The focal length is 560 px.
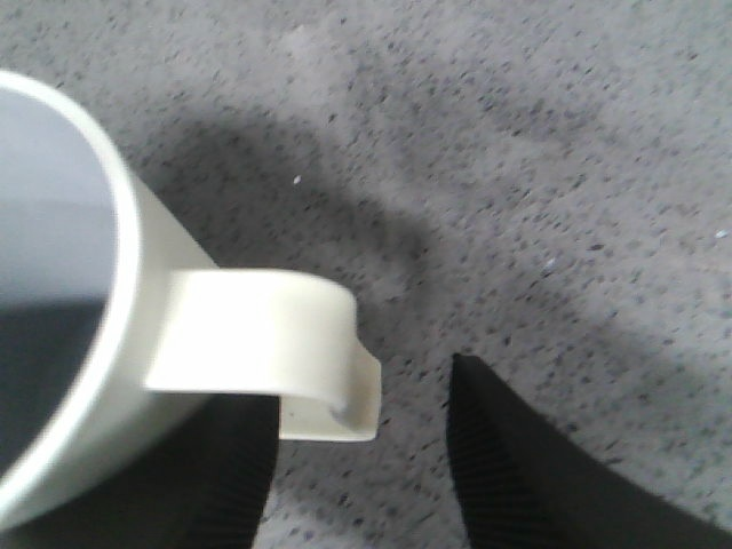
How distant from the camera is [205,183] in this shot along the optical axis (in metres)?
0.20

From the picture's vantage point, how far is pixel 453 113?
197 mm

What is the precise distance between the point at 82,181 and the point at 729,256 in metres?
0.17

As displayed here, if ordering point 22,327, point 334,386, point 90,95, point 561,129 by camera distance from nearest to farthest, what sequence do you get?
point 334,386, point 22,327, point 561,129, point 90,95

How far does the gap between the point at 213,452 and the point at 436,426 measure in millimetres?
91

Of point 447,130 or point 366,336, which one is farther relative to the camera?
point 447,130

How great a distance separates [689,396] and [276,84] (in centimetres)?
17.1

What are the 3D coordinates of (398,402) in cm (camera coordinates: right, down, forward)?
(1.0, 4.0, 15.9)

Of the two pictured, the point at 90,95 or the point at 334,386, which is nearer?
the point at 334,386

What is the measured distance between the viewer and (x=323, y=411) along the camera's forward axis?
0.419 ft

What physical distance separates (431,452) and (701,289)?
9.0 centimetres

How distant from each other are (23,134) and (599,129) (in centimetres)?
16.4

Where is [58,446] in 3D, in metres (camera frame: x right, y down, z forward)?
(-0.039, 0.024, 0.073)

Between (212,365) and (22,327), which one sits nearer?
(212,365)

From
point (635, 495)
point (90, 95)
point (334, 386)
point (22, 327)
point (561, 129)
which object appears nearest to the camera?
point (635, 495)

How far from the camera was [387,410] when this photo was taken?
158mm

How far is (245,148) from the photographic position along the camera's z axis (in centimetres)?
20.5

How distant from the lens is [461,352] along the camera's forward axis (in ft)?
0.53

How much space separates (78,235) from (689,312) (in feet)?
0.53

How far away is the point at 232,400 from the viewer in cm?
9.1

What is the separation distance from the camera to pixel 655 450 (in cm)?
14.7

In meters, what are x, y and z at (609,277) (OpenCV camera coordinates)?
(0.073, 0.005, 0.167)

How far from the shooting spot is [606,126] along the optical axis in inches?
7.38
